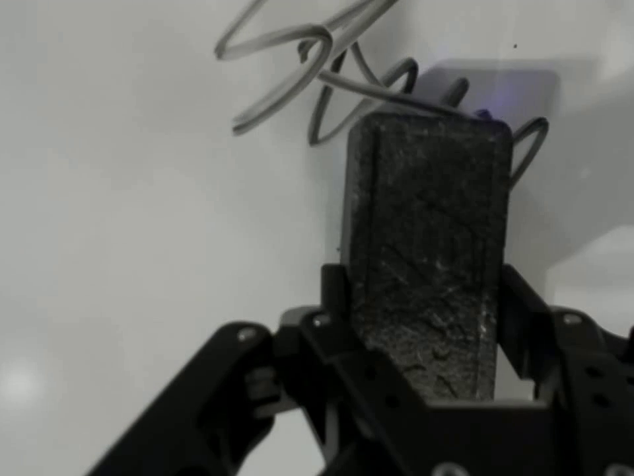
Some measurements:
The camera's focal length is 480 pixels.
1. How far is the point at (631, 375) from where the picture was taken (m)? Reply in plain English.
Its depth is about 0.113 meters.
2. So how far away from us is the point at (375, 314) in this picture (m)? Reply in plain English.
That's 0.148 meters.
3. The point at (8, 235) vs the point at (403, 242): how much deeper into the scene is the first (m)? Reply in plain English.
The gap is 0.034 meters.
